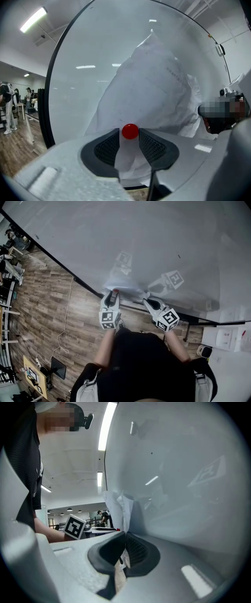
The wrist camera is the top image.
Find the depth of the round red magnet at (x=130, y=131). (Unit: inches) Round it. 5 in
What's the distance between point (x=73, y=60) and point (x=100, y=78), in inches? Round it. 4 in
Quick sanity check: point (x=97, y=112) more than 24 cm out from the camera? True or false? false
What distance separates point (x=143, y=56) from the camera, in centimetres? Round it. 10 cm
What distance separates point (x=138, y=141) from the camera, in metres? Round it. 0.12 m
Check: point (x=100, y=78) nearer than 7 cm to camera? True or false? false
